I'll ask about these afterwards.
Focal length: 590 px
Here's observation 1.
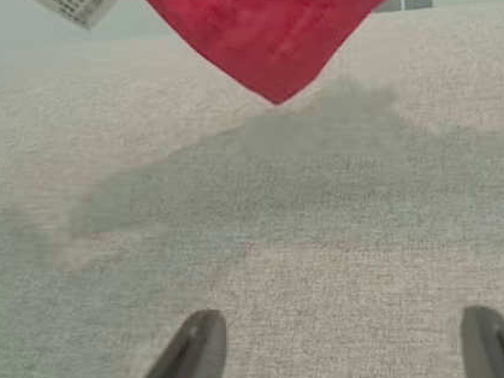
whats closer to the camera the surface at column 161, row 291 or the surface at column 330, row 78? The surface at column 161, row 291.
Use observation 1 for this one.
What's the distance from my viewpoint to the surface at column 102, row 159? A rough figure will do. 13 inches.
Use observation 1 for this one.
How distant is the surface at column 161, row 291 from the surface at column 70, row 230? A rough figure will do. 3 inches.
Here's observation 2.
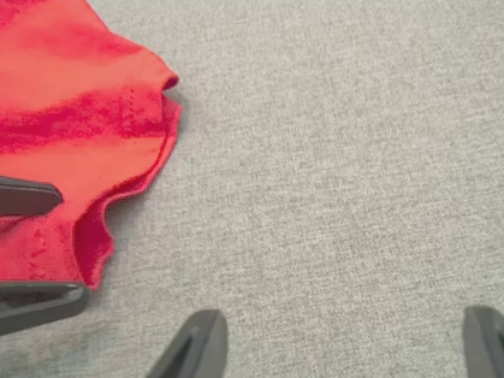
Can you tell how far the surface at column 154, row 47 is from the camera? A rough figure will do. 12 inches.
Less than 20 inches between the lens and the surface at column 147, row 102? Yes.
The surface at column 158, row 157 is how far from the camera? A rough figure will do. 9 inches.
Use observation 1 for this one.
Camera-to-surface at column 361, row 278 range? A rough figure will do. 8 inches.
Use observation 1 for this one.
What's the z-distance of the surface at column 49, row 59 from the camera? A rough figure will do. 19 inches.
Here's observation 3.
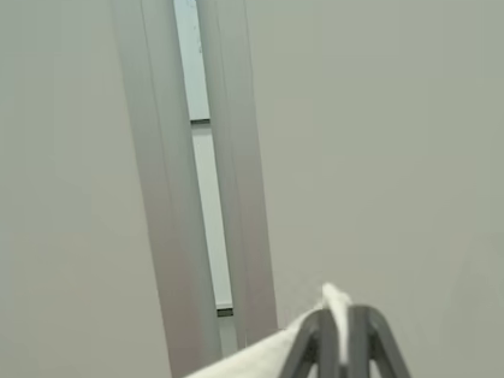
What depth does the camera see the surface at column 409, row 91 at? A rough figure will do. 16 inches.
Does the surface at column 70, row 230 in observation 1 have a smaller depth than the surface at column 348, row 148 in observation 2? No.
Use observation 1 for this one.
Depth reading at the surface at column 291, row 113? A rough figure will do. 12 inches.
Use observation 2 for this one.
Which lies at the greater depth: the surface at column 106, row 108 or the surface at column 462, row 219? The surface at column 106, row 108.
